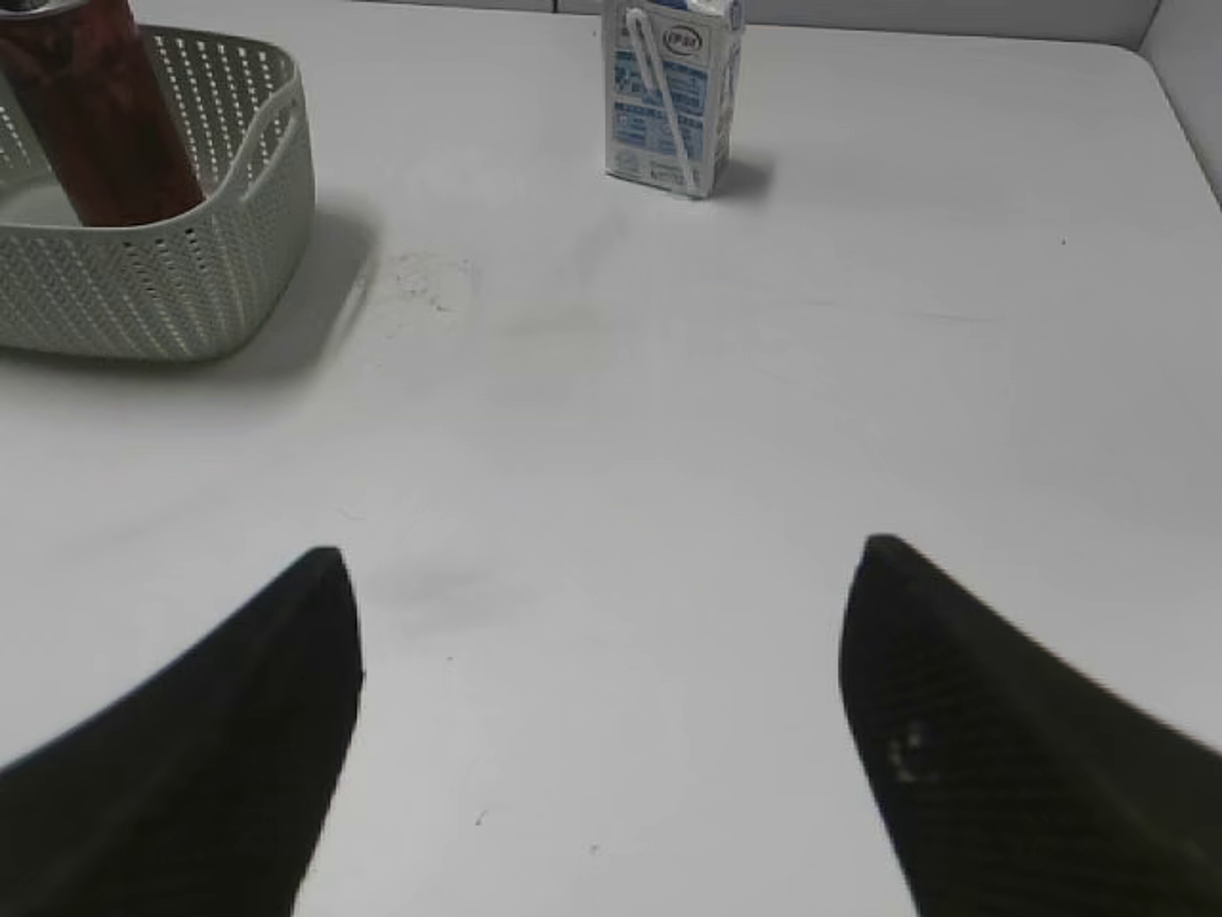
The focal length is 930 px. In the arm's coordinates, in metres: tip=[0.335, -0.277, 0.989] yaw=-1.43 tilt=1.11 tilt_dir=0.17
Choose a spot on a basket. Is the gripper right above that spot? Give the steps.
Basket: pixel (184, 287)
Spot straight below the gripper: below the picture
Error right in the picture ≈ -0.172 m
Error up in the picture ≈ 0.227 m
Picture right, in the arm's axes = (cos(yaw), sin(yaw)) = (cos(-1.43), sin(-1.43)) = (0.140, -0.990)
Picture up, in the arm's axes = (-sin(yaw), cos(yaw)) = (0.990, 0.140)
Move = error right × picture right + error up × picture up = -0.172 × (0.140, -0.990) + 0.227 × (0.990, 0.140) = (0.201, 0.202) m
New position = tip + move = (0.335, -0.277) + (0.201, 0.202) = (0.536, -0.075) m
Distance to move = √(0.201² + 0.202²) = 0.285 m
Lined up (within 0.02 m)? 0.285 ≥ 0.02, so no
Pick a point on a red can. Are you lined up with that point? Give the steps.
Red can: pixel (73, 62)
Spot straight below the gripper: below the picture
Error right in the picture ≈ -0.199 m
Error up in the picture ≈ 0.277 m
Picture right, in the arm's axes = (cos(yaw), sin(yaw)) = (cos(-1.43), sin(-1.43)) = (0.140, -0.990)
Picture up, in the arm's axes = (-sin(yaw), cos(yaw)) = (0.990, 0.140)
Move = error right × picture right + error up × picture up = -0.199 × (0.140, -0.990) + 0.277 × (0.990, 0.140) = (0.246, 0.236) m
New position = tip + move = (0.335, -0.277) + (0.246, 0.236) = (0.581, -0.041) m
Distance to move = √(0.246² + 0.236²) = 0.341 m
Lined up (within 0.02 m)? 0.341 ≥ 0.02, so no
